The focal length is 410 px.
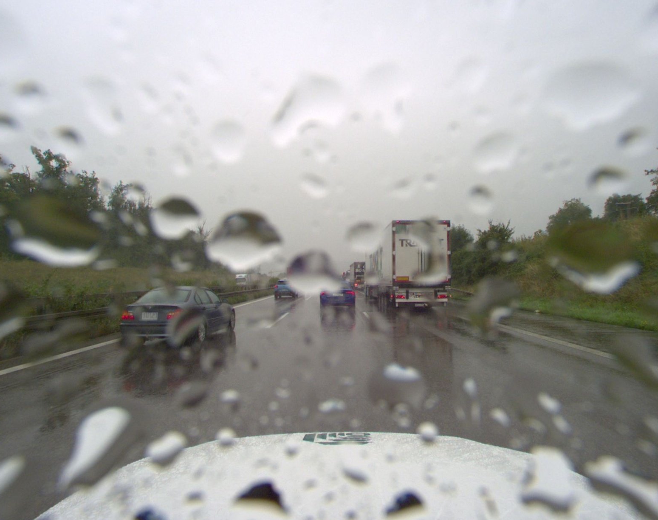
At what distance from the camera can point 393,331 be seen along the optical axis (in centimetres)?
1789

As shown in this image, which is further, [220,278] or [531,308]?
[220,278]

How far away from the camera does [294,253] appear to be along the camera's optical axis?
76059 millimetres

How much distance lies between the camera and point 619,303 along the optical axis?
1740 centimetres

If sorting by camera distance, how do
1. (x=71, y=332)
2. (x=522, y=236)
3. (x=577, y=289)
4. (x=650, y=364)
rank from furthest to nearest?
(x=522, y=236) → (x=577, y=289) → (x=71, y=332) → (x=650, y=364)

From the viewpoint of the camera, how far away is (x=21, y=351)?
8877 mm

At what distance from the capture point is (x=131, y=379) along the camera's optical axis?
8612 mm

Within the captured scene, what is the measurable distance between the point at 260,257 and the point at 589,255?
58.9 meters

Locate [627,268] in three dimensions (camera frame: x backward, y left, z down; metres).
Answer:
(-19.38, -14.08, 0.43)

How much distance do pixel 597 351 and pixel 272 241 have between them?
69.6 metres

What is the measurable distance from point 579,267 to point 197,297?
21833 millimetres

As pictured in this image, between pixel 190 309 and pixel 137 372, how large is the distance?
5.46 feet

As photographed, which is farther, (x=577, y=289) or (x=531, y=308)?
(x=577, y=289)

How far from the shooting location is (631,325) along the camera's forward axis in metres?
12.3

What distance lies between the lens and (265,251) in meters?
75.5

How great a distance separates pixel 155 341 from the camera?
8806mm

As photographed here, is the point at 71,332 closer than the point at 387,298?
Yes

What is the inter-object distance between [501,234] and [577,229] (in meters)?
7.04

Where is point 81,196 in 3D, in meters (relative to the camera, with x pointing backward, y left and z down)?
(-77.75, 46.29, -11.45)

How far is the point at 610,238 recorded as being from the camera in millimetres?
24679

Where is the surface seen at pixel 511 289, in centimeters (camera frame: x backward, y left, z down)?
(-2929, -1302, 213)

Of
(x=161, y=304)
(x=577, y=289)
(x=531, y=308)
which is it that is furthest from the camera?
(x=577, y=289)

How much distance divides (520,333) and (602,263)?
1353cm
